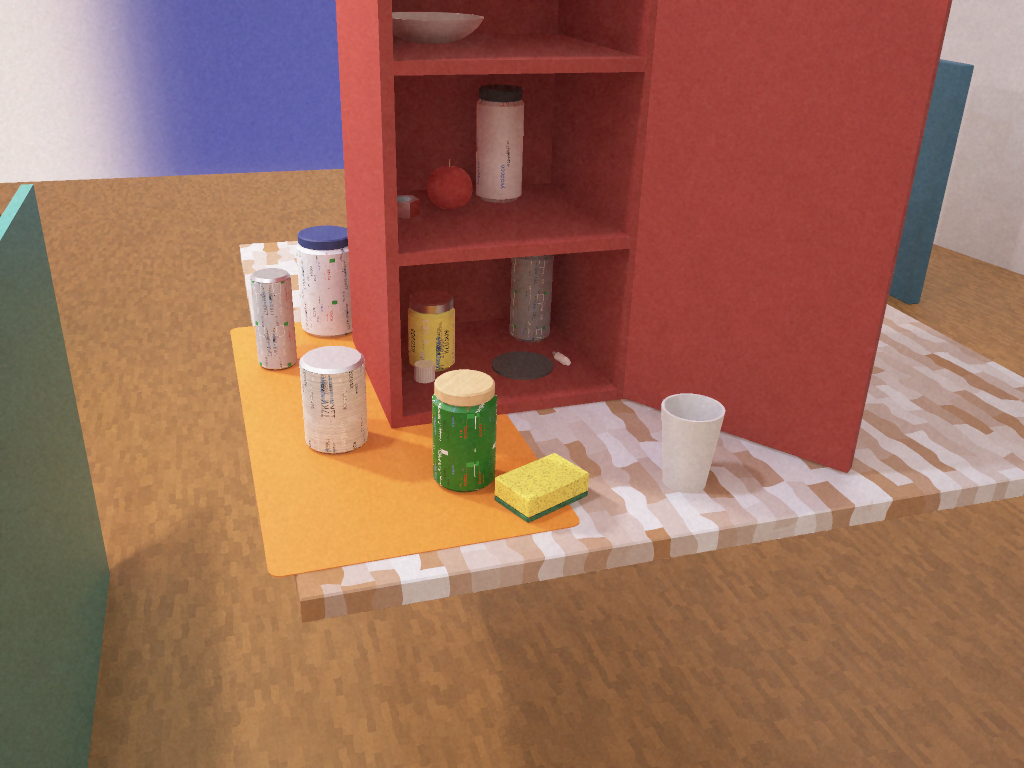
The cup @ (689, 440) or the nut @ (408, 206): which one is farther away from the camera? That would be the nut.
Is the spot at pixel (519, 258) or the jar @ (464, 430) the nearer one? The jar @ (464, 430) is closest.
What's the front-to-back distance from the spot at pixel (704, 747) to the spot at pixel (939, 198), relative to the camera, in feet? Approximately 6.2 ft.
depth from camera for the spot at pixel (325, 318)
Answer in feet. Estimated at 4.5 ft.
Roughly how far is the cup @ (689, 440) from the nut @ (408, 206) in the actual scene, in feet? My estimate is 1.5 ft.
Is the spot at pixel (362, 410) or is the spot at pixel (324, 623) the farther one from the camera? Probably the spot at pixel (324, 623).
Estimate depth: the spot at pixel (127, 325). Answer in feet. The camera is 10.8 ft from the spot at pixel (127, 325).
